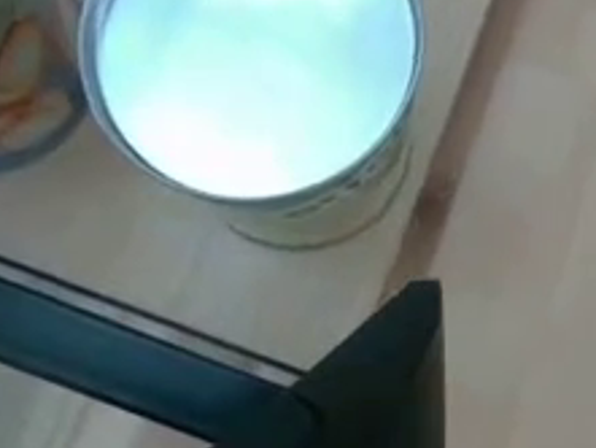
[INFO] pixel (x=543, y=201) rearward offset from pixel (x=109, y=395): 173 millimeters
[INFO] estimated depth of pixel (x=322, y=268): 266 millimeters
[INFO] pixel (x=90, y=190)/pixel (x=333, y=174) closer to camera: pixel (x=333, y=174)
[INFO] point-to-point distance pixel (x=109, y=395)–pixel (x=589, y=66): 238 millimeters
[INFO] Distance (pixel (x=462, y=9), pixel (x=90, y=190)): 127 millimeters
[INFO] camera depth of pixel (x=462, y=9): 273 millimeters
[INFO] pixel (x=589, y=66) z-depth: 311 millimeters
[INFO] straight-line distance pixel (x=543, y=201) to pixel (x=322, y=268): 92 millimeters
